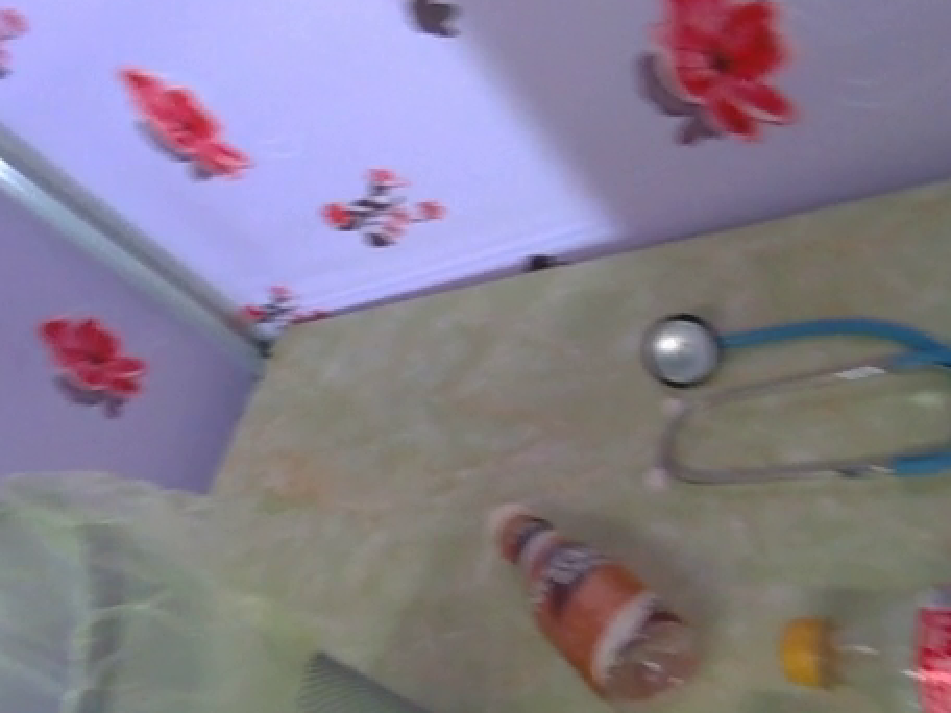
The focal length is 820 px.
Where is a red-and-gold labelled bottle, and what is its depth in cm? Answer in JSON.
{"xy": [622, 641], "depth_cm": 38.0}
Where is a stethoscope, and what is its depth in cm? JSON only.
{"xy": [683, 349], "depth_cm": 49.7}
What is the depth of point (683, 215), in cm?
57.8
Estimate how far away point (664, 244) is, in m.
0.584
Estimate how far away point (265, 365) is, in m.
0.894
